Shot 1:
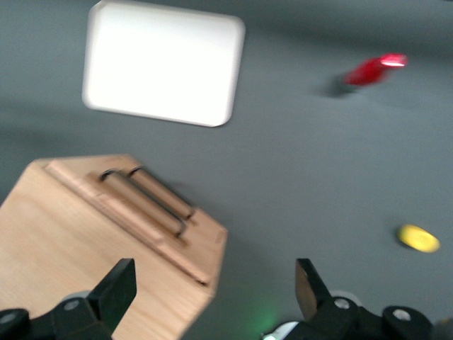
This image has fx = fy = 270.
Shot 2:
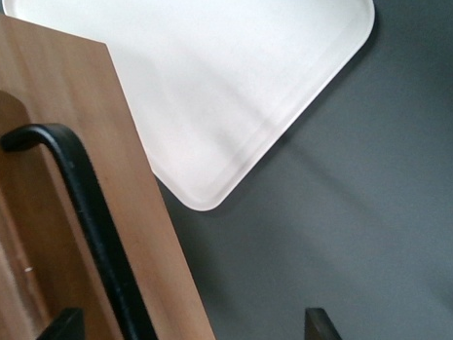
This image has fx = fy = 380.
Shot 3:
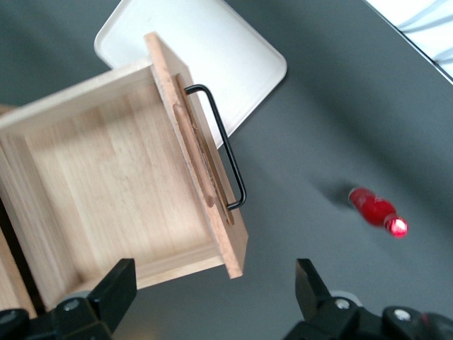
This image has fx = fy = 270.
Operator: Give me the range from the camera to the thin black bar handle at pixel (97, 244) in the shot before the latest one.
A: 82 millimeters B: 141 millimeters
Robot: B: 141 millimeters
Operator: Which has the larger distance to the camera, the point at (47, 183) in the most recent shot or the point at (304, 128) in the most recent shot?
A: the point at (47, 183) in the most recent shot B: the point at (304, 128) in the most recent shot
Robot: B: the point at (304, 128) in the most recent shot
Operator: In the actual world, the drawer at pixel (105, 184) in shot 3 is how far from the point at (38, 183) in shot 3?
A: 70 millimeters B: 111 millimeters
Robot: B: 111 millimeters
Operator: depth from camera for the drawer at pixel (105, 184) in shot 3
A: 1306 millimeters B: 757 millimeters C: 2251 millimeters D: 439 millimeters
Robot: D: 439 millimeters
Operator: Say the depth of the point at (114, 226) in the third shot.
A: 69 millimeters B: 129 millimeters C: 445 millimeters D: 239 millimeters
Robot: C: 445 millimeters
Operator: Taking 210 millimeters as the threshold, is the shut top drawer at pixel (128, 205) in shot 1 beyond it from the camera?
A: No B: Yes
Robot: B: Yes
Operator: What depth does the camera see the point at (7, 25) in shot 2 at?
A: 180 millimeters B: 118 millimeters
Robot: A: 180 millimeters
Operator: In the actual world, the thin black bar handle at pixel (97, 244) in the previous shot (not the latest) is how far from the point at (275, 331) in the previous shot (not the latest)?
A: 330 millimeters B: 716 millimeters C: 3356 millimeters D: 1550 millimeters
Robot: A: 330 millimeters
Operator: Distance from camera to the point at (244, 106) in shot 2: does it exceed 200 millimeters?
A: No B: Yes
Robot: B: Yes
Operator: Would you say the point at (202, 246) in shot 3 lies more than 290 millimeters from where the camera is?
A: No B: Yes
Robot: B: Yes
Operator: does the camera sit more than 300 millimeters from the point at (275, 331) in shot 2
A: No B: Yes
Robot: B: Yes
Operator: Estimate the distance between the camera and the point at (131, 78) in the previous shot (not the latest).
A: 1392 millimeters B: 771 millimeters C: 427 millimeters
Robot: C: 427 millimeters
